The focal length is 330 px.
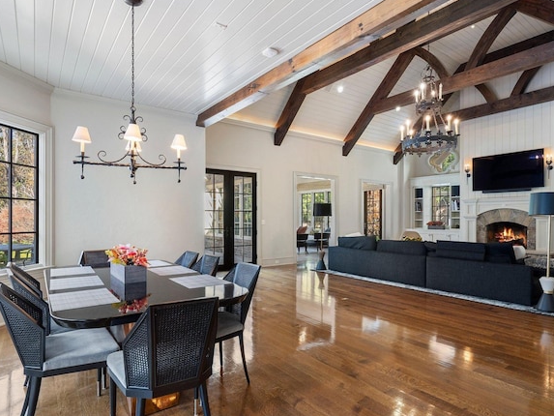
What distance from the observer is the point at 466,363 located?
290 cm

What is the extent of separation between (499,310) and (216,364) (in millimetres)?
3859

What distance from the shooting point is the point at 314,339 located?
11.5 feet

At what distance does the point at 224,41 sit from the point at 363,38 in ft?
4.58

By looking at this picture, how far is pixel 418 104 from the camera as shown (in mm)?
4880

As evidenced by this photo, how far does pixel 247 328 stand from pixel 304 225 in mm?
9341

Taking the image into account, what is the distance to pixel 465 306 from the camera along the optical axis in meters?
4.68

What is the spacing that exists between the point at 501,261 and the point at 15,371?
5903mm

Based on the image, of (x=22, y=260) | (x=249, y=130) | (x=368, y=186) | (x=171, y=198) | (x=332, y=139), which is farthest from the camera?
(x=368, y=186)

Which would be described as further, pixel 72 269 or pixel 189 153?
pixel 189 153

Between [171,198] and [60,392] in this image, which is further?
[171,198]

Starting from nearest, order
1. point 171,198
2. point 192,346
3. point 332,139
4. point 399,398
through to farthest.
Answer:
1. point 192,346
2. point 399,398
3. point 171,198
4. point 332,139

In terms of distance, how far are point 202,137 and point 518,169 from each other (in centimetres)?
738

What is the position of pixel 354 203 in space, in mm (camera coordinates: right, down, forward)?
(2359, -134, 10087)

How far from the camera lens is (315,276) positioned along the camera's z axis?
7013 millimetres

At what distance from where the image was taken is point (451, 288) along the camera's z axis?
17.6ft

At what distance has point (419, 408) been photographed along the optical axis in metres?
2.23

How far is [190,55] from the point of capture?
12.3 feet

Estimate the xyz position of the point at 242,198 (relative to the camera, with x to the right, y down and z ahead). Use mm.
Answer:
(-817, -217, 7833)

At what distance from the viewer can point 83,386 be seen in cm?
259

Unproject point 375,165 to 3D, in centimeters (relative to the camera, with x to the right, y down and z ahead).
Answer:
(320, -137, 1074)

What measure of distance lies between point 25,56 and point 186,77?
1750 millimetres

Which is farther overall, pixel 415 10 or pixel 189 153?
pixel 189 153
